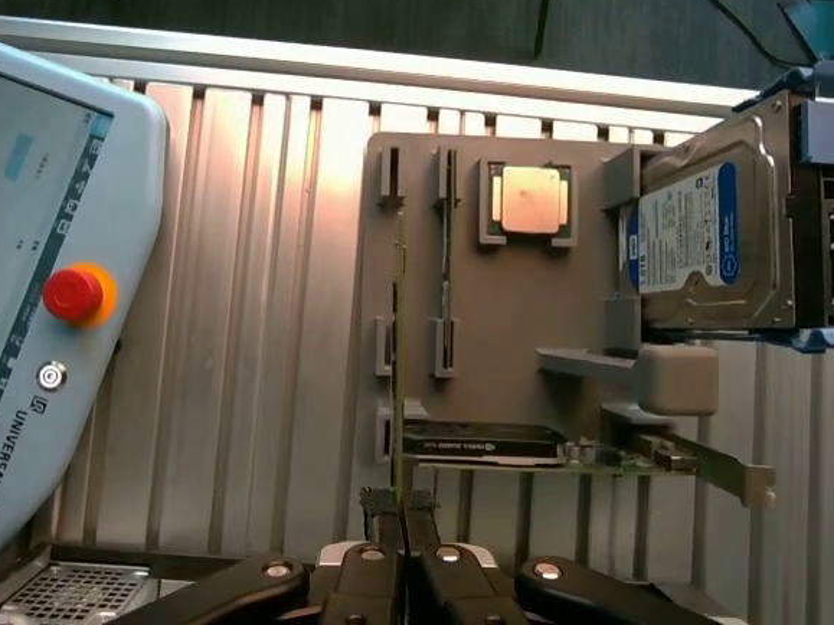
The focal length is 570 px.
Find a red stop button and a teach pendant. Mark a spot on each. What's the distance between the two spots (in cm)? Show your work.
Red stop button: at (72, 295), depth ≈ 30.8 cm
Teach pendant: at (13, 281), depth ≈ 33.3 cm
Difference across the image ≈ 4.9 cm
Depth difference = 33.3 - 30.8 = 2.5 cm
Distance = √(difference across the image² + depth difference²) = √(4.9² + 2.5²) = 5.5 cm
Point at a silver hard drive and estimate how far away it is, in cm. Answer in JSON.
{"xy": [690, 231], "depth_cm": 29.5}
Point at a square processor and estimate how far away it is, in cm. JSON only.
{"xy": [530, 200], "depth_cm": 36.4}
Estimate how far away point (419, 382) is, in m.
0.363
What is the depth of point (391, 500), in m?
0.129
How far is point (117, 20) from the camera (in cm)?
123.6
